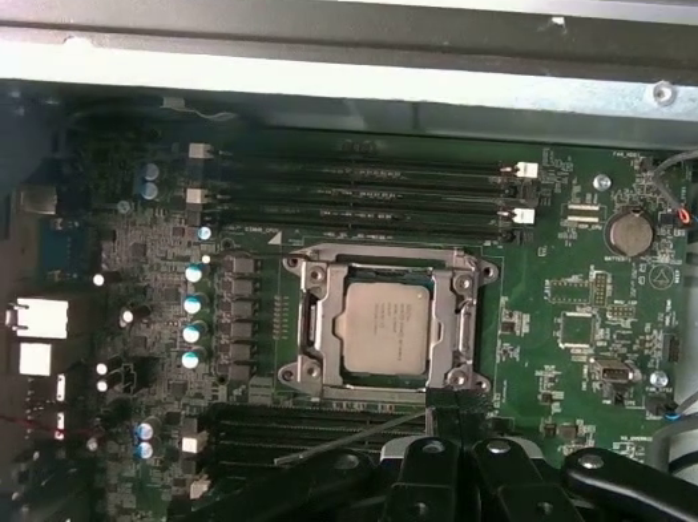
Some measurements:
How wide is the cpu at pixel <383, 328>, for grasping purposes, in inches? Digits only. 1.8
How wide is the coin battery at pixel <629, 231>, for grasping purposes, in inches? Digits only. 0.9
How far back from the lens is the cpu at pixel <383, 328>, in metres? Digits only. 0.250
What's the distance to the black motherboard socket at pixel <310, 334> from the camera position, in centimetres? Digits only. 25.3
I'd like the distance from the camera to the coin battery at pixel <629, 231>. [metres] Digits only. 0.252
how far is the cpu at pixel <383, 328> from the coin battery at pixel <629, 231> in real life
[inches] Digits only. 5.0
